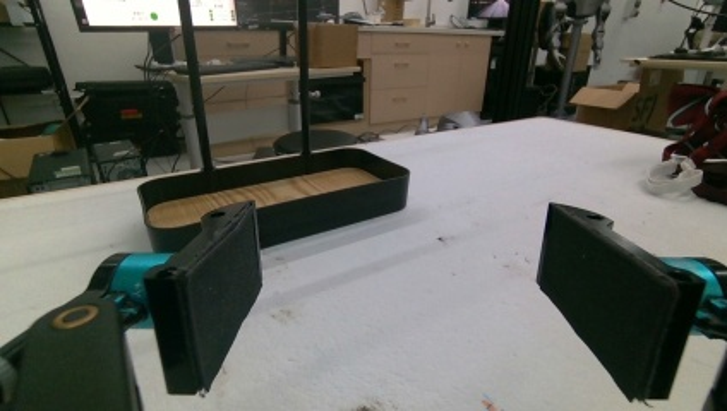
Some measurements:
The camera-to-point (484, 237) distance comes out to 0.28 m.
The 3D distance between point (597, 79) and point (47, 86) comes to 4.97 m.
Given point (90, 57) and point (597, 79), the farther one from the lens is point (597, 79).
